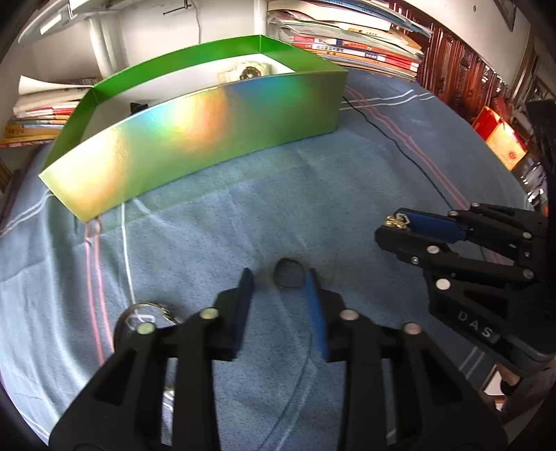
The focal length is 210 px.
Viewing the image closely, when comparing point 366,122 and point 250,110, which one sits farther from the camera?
point 366,122

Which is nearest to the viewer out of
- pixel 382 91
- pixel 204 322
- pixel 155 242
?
pixel 204 322

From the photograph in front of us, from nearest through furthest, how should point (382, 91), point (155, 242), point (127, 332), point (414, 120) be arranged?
point (127, 332), point (155, 242), point (414, 120), point (382, 91)

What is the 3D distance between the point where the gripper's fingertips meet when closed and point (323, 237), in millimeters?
42

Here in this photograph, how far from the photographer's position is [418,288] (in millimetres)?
124

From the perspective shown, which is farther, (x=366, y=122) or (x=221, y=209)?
(x=366, y=122)

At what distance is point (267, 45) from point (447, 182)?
1.002 feet

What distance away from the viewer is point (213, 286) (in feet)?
0.409

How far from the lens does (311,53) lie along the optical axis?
0.568 ft

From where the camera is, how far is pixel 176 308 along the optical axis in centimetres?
11.5

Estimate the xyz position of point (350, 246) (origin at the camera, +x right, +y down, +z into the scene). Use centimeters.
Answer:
(5.0, 1.8, 14.2)

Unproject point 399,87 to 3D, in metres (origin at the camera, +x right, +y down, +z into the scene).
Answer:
(0.216, -0.237, 0.280)

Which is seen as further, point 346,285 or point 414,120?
point 414,120

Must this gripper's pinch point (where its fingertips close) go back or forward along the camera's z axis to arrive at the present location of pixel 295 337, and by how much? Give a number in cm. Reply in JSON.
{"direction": "back", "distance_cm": 2.0}

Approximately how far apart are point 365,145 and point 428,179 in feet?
0.260

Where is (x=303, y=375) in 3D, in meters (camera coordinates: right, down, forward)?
(0.015, 0.088, 0.098)

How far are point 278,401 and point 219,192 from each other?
0.151m

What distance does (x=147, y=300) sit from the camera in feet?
0.379

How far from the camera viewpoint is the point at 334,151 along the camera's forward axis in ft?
0.630

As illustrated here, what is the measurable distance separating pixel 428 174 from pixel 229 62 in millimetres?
313

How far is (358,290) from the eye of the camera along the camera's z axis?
0.411 feet

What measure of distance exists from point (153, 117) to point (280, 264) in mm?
130

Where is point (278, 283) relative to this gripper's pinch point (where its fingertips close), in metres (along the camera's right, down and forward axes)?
(0.000, 0.004, -0.003)

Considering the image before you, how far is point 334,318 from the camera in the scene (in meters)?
0.076

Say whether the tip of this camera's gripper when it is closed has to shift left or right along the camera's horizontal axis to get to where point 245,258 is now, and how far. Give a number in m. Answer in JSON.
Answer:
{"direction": "left", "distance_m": 0.021}

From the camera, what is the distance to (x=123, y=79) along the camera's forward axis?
7.52 inches

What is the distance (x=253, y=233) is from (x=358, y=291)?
0.080 meters
